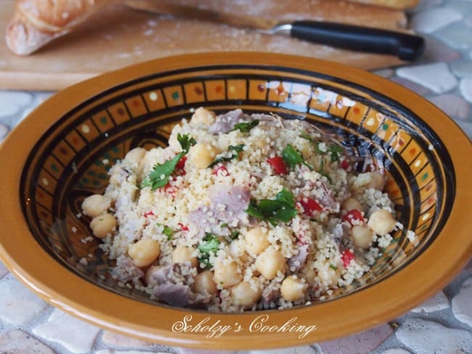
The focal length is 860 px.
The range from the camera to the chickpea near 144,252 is 0.376 m.
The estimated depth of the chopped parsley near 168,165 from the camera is 0.398 m.
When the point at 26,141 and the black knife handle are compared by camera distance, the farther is the black knife handle.
